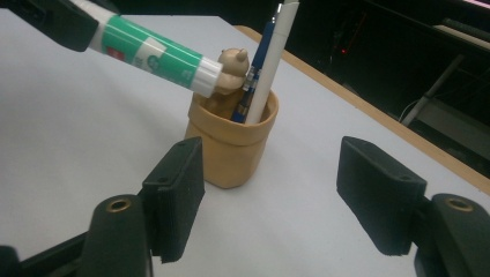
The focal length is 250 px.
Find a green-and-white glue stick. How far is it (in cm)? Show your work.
Location: (123, 39)
Edge pixels: (133, 65), (150, 30)
Size in pixels = √((150 − 133)² + (65 − 30)²) = 39 px
Physical size ≈ 2.5 cm
Depth = focal length × physical size / size in pixels = 250 × 2.5 / 39 = 16.0 cm
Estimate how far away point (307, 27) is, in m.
1.39
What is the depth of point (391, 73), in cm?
163.0
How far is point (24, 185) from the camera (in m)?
0.18
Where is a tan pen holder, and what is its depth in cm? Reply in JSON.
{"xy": [234, 141], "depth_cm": 18.4}
